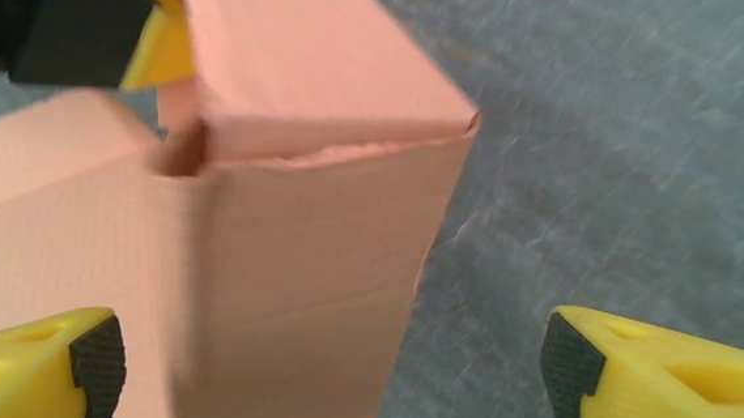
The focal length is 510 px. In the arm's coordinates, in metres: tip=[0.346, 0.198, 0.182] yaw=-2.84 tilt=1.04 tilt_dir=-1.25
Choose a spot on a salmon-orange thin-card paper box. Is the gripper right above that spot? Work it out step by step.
Salmon-orange thin-card paper box: pixel (309, 163)
Where the gripper would land: (332, 331)
Gap right in the image ≈ -0.002 m
Gap up in the image ≈ 0.010 m
Image right, in the arm's axes = (cos(yaw), sin(yaw)) = (cos(-2.84), sin(-2.84)) = (-0.955, -0.297)
Image up, in the arm's axes = (-sin(yaw), cos(yaw)) = (0.297, -0.955)
Move = gap right × image right + gap up × image up = -0.002 × (-0.955, -0.297) + 0.010 × (0.297, -0.955) = (0.005, -0.009) m
New position = tip + move = (0.346, 0.198) + (0.005, -0.009) = (0.351, 0.189) m
Length of the move = √(0.005² + (-0.009)²) = 0.010 m
Lined up (within 0.02 m)? 0.010 < 0.02, so yes
